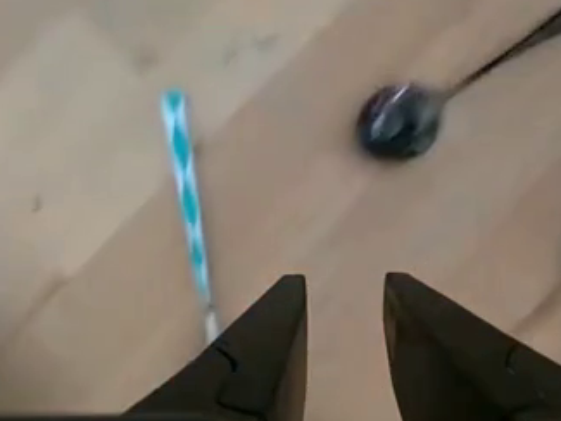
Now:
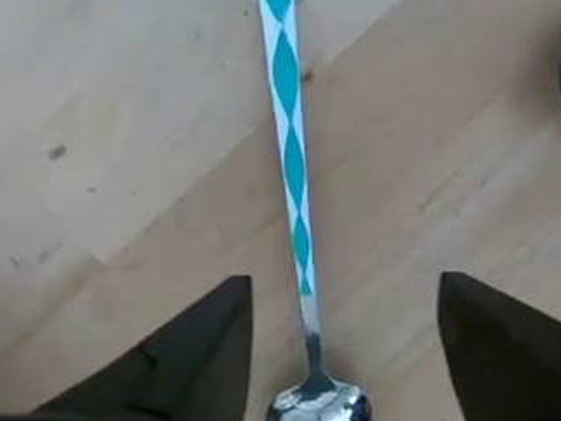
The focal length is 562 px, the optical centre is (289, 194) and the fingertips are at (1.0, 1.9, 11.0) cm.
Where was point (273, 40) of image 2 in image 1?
[171, 126]
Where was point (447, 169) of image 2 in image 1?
[298, 201]
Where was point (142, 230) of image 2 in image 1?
[93, 253]
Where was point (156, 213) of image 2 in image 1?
[101, 241]
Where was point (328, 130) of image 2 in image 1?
[213, 181]
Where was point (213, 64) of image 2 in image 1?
[133, 145]
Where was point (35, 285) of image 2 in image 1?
[23, 294]
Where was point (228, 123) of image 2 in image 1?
[146, 180]
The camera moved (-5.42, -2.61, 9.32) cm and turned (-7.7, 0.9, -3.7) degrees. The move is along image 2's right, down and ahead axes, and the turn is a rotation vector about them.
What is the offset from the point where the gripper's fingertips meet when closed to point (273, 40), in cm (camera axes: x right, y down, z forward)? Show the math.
In image 1: (171, 126)
Lens distortion: small
With the camera's turn undone = (171, 126) rotated by (7.7, -0.9, 3.7) degrees = (166, 39)
Disparity in x = 166 − 273 = -107 px
Pixels from centre = 166 − 289 = -123 px
Depth = (focal length × move right − pixels from centre × move ahead) / disparity = (562 × (-5.42) − (-123) × 9.32) / (-107) = (-3046.04 − (-1146.36)) / (-107) = -1899.68 / (-107) = 17.8 cm
Right of the camera = (x − centre x) × depth / focal length = (273 − 289) × 17.8 / 562 = -0.5 cm
Down from the camera = (y − centre y) × depth / focal length = (40 − 194) × 17.8 / 562 = -4.9 cm
Offset = (right, down, depth) − fingertips = (-0.5, -4.9, 17.8) − (1.0, 1.9, 11.0) = (-1.5, -6.8, 6.8) cm
Between the fingers? no
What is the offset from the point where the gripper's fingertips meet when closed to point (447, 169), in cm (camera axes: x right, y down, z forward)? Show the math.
In image 1: (298, 201)
Lens distortion: small
With the camera's turn undone = (298, 201) rotated by (7.7, -0.9, 3.7) degrees = (291, 125)
Disparity in x = 291 − 447 = -156 px
Pixels from centre = 291 − 289 = 2 px
Depth = (focal length × move right − pixels from centre × move ahead) / disparity = (562 × (-5.42) − 2 × 9.32) / (-156) = (-3046.04 − 18.64) / (-156) = -3064.68 / (-156) = 19.6 cm
Right of the camera = (x − centre x) × depth / focal length = (447 − 289) × 19.6 / 562 = 5.5 cm
Down from the camera = (y − centre y) × depth / focal length = (169 − 194) × 19.6 / 562 = -0.9 cm
Offset = (right, down, depth) − fingertips = (5.5, -0.9, 19.6) − (1.0, 1.9, 11.0) = (4.5, -2.8, 8.6) cm
Between the fingers? no
